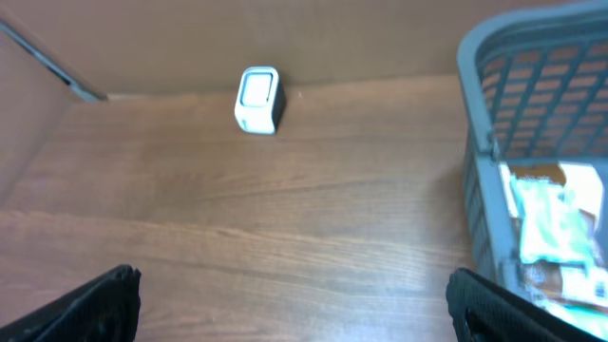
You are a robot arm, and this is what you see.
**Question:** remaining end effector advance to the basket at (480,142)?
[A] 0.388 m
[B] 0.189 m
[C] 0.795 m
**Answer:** B

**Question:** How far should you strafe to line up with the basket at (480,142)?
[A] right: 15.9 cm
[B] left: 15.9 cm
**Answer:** A

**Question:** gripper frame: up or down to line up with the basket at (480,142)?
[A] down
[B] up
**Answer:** A

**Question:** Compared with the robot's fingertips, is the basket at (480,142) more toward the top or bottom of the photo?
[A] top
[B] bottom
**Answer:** A

